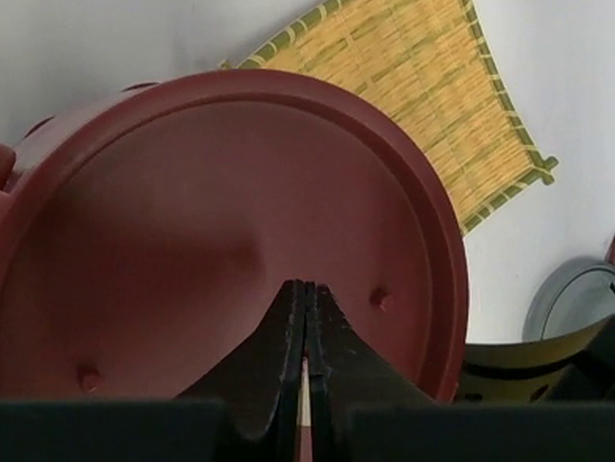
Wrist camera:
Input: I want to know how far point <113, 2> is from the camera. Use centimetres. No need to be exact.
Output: It's 35 cm away.
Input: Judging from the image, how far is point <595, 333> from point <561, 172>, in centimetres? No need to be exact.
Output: I get 39 cm.
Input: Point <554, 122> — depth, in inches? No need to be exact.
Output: Approximately 21 in.
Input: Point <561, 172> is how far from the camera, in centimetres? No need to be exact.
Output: Point <561, 172> sits about 54 cm away.
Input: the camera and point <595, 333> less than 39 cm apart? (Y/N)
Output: Y.
